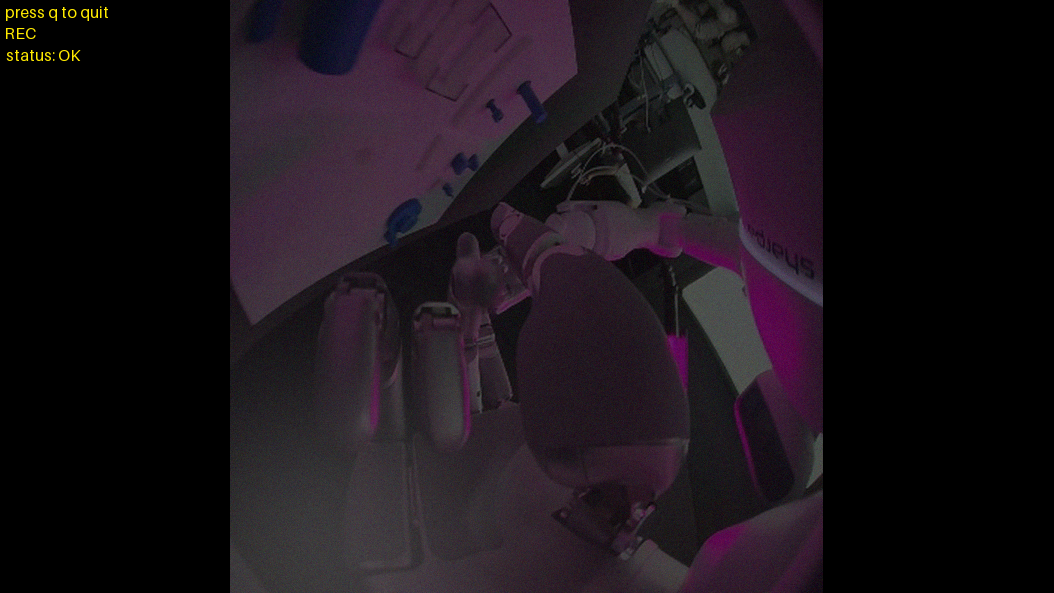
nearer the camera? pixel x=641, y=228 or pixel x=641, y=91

pixel x=641, y=228

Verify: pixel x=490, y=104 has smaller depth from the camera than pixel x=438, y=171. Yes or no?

yes

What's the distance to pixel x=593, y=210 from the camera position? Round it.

roughly 38 cm

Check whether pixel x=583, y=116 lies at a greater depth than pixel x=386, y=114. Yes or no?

yes

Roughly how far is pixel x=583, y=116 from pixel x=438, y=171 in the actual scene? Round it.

roughly 49 cm

